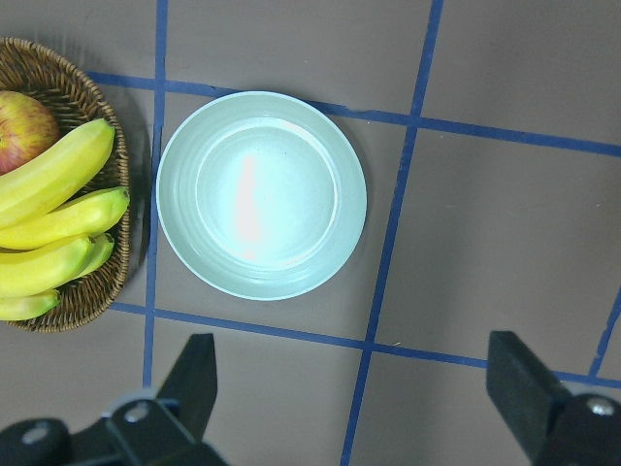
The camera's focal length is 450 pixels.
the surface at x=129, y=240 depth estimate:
46.6 cm
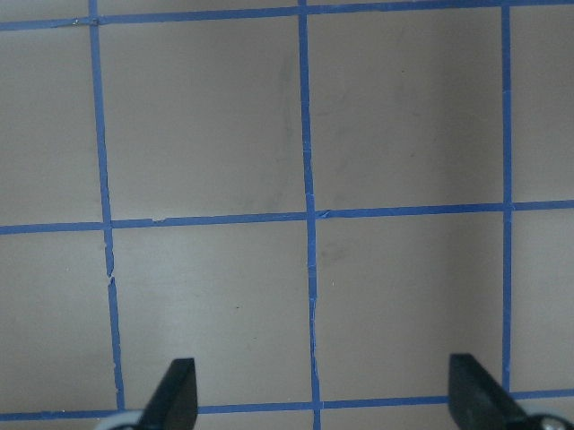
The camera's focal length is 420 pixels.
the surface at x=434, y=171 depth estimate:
49.6 cm
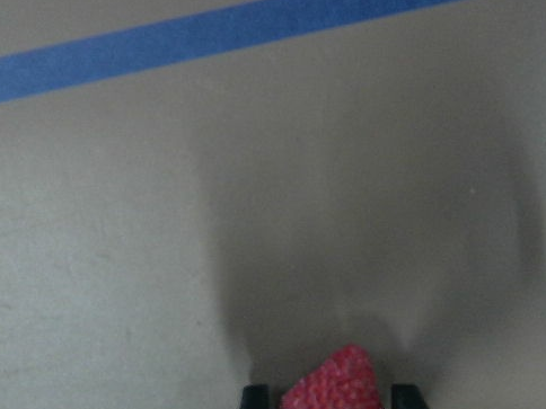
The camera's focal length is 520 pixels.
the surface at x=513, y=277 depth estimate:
15.3 cm
